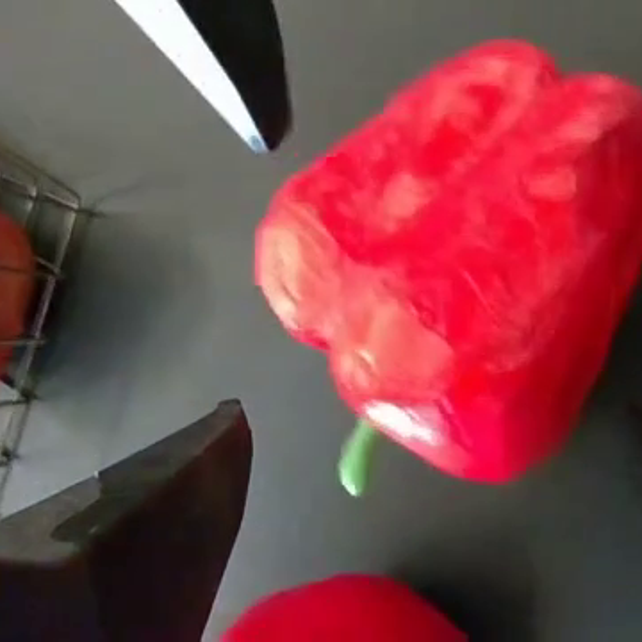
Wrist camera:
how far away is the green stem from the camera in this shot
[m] 0.149 m.
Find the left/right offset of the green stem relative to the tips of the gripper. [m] 0.018 m to the left or so.
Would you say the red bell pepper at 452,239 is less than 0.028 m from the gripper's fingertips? no
